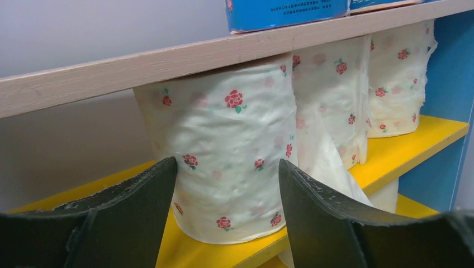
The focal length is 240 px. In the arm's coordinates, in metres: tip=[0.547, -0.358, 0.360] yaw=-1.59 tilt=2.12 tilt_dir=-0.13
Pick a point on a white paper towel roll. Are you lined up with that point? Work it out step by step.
White paper towel roll: at (218, 114)
Spot straight below the gripper: (241, 238)
Offset right in the image ≈ 0.003 m
Offset up in the image ≈ -0.010 m (as if seen from straight overhead; perspective puts the point's pixel above the landing spot)
Image right, in the arm's axes = (cos(yaw), sin(yaw)) = (cos(-1.59), sin(-1.59)) = (-0.019, -1.000)
Image up, in the arm's axes = (-sin(yaw), cos(yaw)) = (1.000, -0.019)
Move = offset right × image right + offset up × image up = 0.003 × (-0.019, -1.000) + (-0.010) × (1.000, -0.019) = (-0.010, -0.003) m
Target = tip + move = (0.547, -0.358) + (-0.010, -0.003) = (0.537, -0.361) m
Length of the move = √((-0.010)² + (-0.003)²) = 0.010 m
Lined up (within 0.02 m)? 0.010 < 0.02, so yes
